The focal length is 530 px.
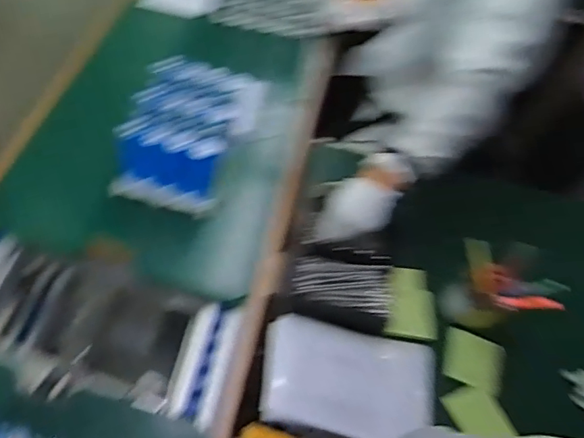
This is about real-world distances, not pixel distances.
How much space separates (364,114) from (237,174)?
1.897ft

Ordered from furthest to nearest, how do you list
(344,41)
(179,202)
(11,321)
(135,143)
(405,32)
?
(344,41) → (405,32) → (11,321) → (179,202) → (135,143)

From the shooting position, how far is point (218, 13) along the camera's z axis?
1327mm

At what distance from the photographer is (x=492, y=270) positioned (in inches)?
37.28

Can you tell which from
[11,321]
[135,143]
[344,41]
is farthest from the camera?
[344,41]

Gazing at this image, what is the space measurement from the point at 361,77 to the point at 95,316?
2.950 ft

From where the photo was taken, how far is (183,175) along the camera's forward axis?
3.080 feet

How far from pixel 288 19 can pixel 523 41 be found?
51.4 centimetres

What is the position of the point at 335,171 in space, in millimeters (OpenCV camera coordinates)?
(87, -102, 1156)

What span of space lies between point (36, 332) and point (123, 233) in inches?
17.11

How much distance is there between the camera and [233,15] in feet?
4.35

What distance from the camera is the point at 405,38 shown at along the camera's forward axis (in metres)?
1.23

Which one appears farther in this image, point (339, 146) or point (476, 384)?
point (339, 146)

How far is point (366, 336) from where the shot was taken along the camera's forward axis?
2.967 feet

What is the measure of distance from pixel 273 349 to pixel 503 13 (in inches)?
28.79

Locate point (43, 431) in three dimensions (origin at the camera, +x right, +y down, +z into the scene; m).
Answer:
(-0.355, 0.306, 0.717)

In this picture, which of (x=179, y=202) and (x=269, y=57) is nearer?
(x=179, y=202)

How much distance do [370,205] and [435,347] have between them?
256mm

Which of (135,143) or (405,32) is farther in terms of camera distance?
(405,32)

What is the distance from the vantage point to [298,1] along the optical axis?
125.6 centimetres

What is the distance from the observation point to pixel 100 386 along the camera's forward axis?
2.808ft

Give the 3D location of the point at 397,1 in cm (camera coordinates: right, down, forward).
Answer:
(26.5, -56.5, 143.3)

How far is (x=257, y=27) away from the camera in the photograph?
1.34 meters
